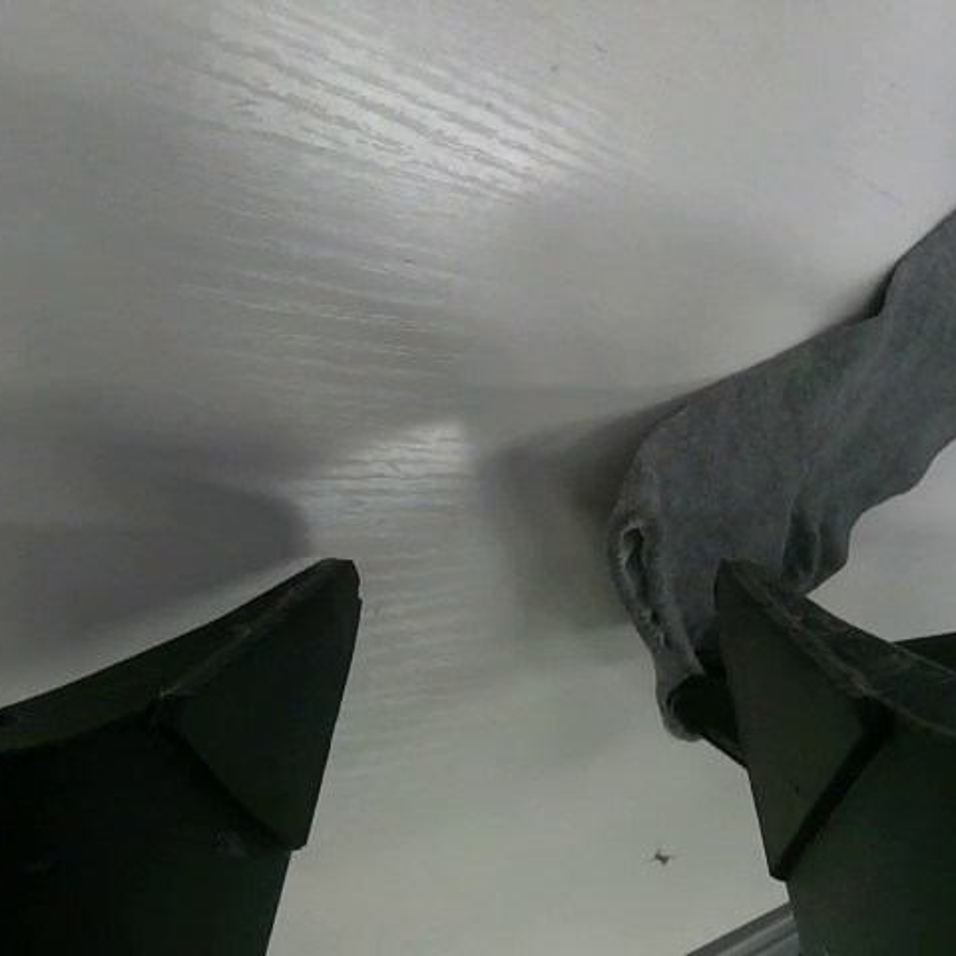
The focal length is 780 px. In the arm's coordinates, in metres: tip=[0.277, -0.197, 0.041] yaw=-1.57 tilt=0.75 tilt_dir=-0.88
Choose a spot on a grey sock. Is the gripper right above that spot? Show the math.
Grey sock: pixel (765, 473)
Where the gripper would land: (452, 511)
Error right in the image ≈ 0.092 m
Error up in the image ≈ -0.011 m, ignoring height (the point only appears above the landing spot because of the viewpoint)
Image right, in the arm's axes = (cos(yaw), sin(yaw)) = (cos(-1.57), sin(-1.57)) = (0.001, -1.000)
Image up, in the arm's axes = (-sin(yaw), cos(yaw)) = (1.000, 0.001)
Move = error right × image right + error up × image up = 0.092 × (0.001, -1.000) + (-0.011) × (1.000, 0.001) = (-0.011, -0.092) m
Target = tip + move = (0.277, -0.197) + (-0.011, -0.092) = (0.266, -0.289) m
Length of the move = √((-0.011)² + (-0.092)²) = 0.093 m
Lined up (within 0.02 m)? 0.093 ≥ 0.02, so no
